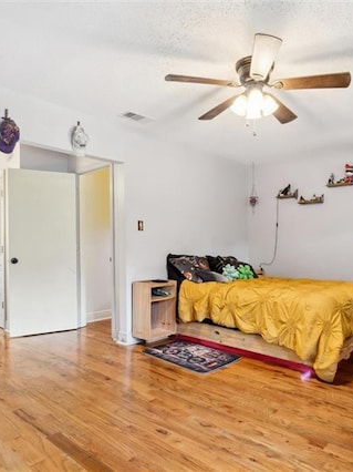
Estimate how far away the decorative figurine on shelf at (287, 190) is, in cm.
527.3
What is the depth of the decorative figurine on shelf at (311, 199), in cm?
501.8
